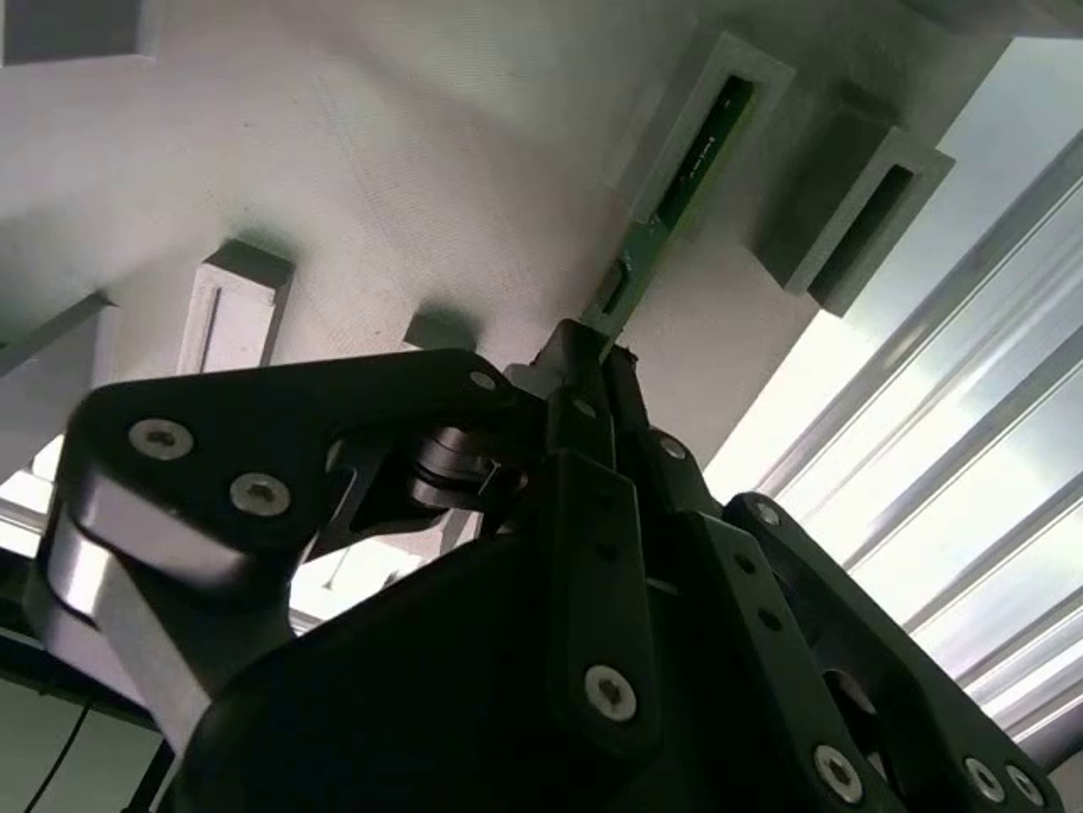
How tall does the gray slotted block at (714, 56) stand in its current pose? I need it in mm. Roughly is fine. 22 millimetres
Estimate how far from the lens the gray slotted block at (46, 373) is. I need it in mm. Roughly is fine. 151 millimetres
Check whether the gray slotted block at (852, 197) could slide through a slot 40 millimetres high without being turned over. Yes
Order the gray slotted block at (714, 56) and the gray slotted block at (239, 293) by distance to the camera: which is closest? The gray slotted block at (714, 56)
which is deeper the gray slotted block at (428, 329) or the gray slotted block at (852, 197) The gray slotted block at (428, 329)
